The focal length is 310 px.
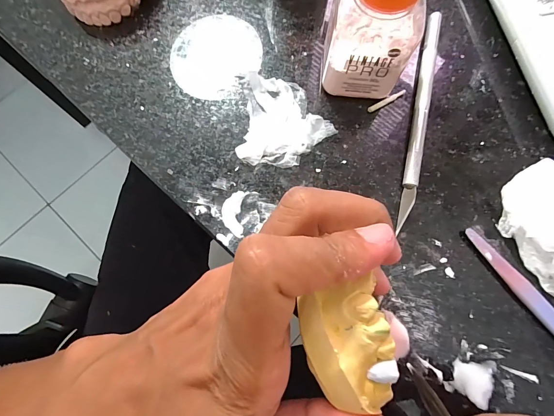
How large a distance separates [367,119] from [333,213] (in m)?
0.099

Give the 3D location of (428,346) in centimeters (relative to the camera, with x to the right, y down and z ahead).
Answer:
(7.4, 6.8, 15.1)

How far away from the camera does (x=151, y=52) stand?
0.624 ft

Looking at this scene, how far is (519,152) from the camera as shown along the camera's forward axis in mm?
176

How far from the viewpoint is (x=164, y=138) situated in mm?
176

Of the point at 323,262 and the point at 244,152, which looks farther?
the point at 244,152

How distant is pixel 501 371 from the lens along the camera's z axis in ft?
0.487

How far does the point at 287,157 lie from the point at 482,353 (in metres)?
0.139

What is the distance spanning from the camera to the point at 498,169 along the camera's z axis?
0.567ft

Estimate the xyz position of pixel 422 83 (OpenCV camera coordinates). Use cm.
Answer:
(8.5, -7.3, 18.0)

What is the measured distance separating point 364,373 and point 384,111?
0.144 meters

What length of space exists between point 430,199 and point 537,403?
0.351 ft

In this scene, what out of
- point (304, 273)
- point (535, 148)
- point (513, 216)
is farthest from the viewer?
point (535, 148)

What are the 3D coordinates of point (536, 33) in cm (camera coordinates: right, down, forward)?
(14.7, -9.8, 17.3)

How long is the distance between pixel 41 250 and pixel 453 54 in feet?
3.950

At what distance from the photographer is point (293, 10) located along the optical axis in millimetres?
200

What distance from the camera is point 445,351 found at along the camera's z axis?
0.150 metres

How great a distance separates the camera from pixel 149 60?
18.9cm

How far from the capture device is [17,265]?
387 mm

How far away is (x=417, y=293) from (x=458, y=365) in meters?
0.037

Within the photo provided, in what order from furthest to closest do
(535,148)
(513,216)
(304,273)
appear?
(535,148) → (513,216) → (304,273)

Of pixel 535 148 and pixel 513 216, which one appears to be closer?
pixel 513 216

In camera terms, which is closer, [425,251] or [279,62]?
[425,251]
